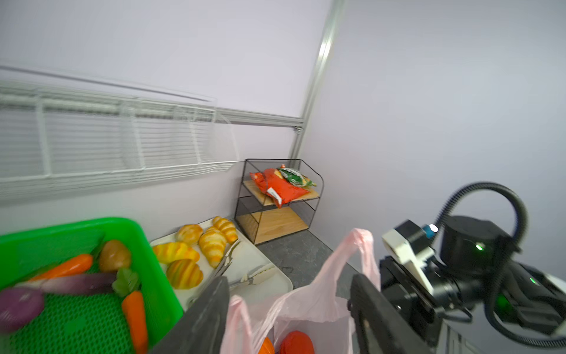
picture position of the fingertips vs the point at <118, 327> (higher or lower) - Higher.
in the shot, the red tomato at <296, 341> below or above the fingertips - Below.
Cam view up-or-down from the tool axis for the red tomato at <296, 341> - Down.
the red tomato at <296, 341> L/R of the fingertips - Right.
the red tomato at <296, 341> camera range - 428 millimeters.
